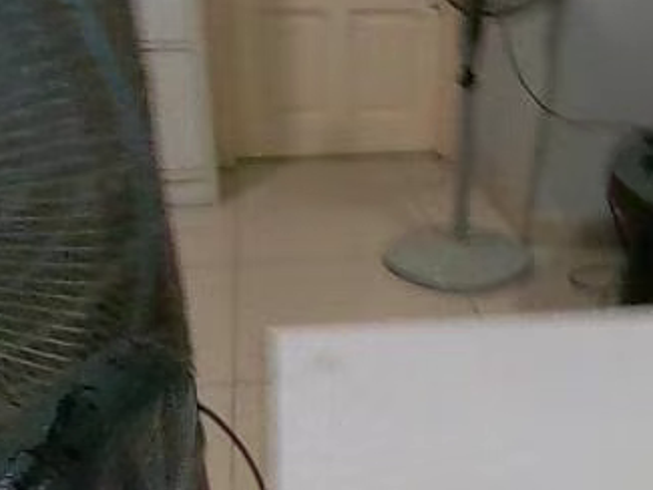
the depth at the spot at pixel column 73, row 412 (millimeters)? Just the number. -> 77
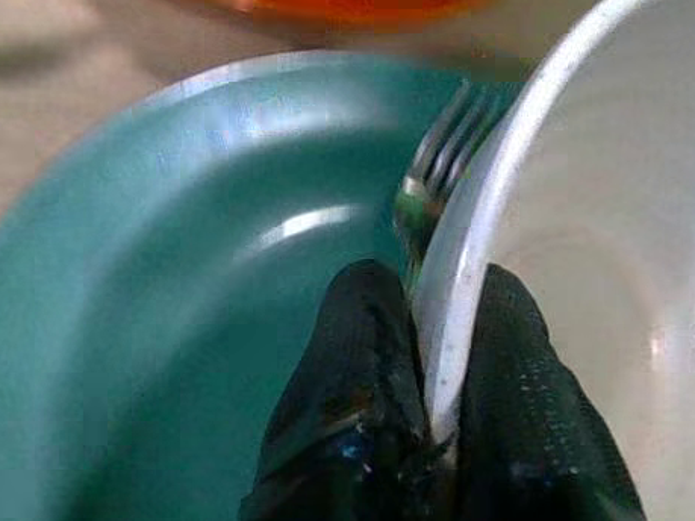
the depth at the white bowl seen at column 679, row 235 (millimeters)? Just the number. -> 145
